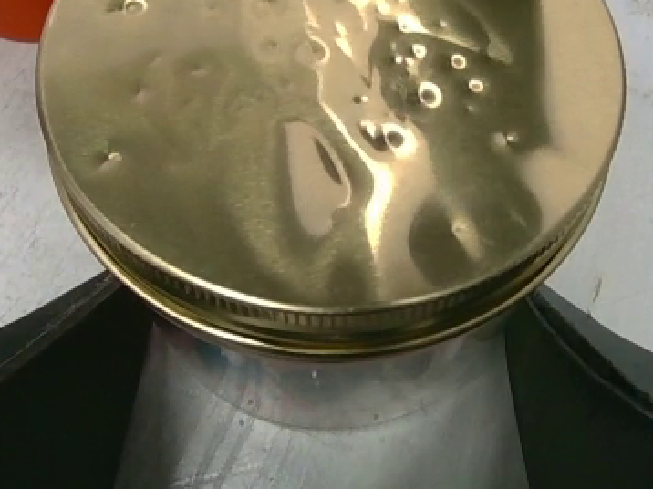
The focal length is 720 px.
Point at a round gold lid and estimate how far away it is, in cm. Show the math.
Position in the image: (329, 88)
Endpoints: (39, 103), (622, 103)
Span in the image = 622 - 39 = 583 px
Actual span ≈ 7.7 cm
Depth = focal length * actual span / span in the image = 720 * 7.7 / 583 = 9.5 cm
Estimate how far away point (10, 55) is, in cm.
17.9
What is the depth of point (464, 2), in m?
0.103
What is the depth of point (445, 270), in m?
0.084
